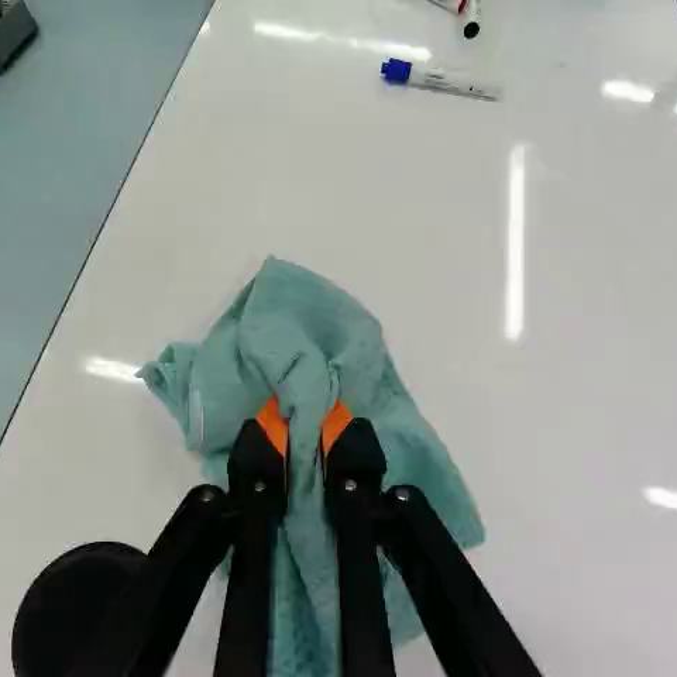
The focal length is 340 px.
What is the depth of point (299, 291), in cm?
16.7
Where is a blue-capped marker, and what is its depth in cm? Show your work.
Position in the image: (397, 71)
Edges: (380, 68), (499, 92)
Size in pixels = sqrt((499 - 380)^2 + (92 - 68)^2) = 121 px
True size: about 12.5 cm
Depth = focal length * true size / size in pixels = 340 * 12.5 / 121 = 35.1 cm
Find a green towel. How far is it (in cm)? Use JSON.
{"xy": [296, 342], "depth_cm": 15.1}
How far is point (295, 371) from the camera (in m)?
0.143
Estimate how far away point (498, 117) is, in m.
0.327
